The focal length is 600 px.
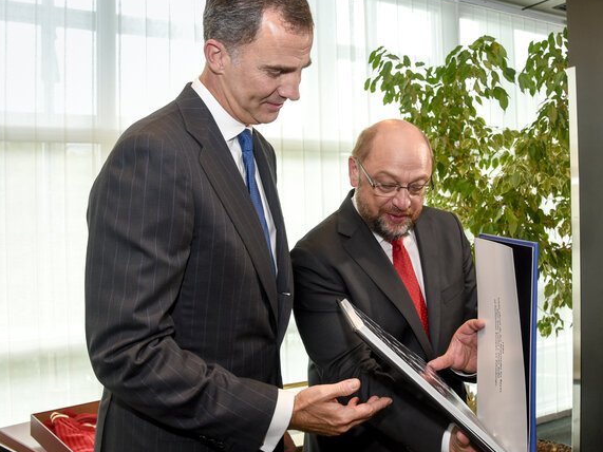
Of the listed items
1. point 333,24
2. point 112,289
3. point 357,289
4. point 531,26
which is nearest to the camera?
point 112,289

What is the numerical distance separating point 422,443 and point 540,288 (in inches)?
104

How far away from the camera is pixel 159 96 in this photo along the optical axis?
11.6 feet

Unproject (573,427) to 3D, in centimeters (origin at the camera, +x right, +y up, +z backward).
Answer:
(97, -72, -212)

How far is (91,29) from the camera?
3.32 metres

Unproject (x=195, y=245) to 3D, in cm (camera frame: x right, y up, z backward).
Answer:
(-19, -3, -106)

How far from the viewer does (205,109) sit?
1171 millimetres

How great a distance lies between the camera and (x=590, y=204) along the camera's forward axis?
202cm

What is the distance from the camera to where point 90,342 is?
3.24 feet

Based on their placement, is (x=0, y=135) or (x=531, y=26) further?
(x=531, y=26)

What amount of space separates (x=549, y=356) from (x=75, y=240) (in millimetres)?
3816

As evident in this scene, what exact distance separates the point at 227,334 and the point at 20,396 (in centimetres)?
257

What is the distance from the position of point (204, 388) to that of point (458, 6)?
4449 mm

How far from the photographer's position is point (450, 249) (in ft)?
5.55

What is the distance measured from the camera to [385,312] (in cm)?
154

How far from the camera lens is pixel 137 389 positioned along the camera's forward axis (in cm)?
97

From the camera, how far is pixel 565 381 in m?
4.96

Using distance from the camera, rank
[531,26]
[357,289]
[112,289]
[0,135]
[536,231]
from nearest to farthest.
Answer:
[112,289], [357,289], [536,231], [0,135], [531,26]

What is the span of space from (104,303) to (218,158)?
13.2 inches

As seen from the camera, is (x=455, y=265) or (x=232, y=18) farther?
(x=455, y=265)

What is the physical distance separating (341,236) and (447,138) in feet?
4.18

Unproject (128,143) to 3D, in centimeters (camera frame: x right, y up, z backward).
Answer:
(-29, 14, -101)
